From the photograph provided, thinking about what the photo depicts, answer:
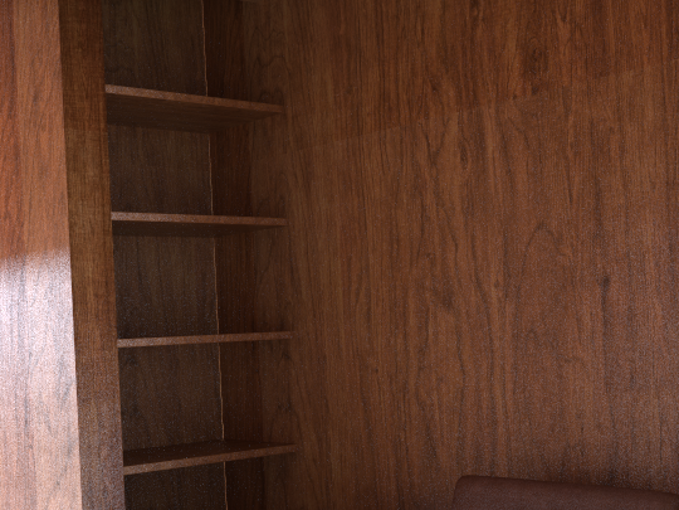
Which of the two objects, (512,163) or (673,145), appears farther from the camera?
(512,163)

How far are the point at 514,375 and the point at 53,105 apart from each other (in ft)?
5.02

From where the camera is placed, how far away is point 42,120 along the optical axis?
3.29 m

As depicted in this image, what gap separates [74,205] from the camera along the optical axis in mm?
3193

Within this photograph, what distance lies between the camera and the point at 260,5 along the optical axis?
3.87 metres

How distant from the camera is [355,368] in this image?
352 centimetres

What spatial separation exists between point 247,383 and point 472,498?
124 centimetres

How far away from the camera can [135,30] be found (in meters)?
3.90

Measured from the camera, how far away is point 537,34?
304 cm

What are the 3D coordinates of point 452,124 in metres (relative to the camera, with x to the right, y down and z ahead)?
(0.32, -0.37, 3.25)

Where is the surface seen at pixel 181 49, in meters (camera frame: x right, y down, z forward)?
(-0.57, -0.73, 4.03)

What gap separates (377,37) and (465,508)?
1450 millimetres

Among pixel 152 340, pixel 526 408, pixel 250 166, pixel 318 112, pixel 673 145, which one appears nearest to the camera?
pixel 673 145

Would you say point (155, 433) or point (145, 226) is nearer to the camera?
point (145, 226)

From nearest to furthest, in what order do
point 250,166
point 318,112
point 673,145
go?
point 673,145, point 318,112, point 250,166

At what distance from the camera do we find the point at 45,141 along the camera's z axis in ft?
10.7

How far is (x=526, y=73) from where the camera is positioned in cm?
306

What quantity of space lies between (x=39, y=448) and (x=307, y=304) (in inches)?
38.8

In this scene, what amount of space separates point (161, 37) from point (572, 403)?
6.51 ft

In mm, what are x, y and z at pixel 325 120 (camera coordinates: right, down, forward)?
(-50, -431, 3632)

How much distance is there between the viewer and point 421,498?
3.31 m

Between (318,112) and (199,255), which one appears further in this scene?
(199,255)

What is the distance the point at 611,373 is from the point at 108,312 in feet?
4.66
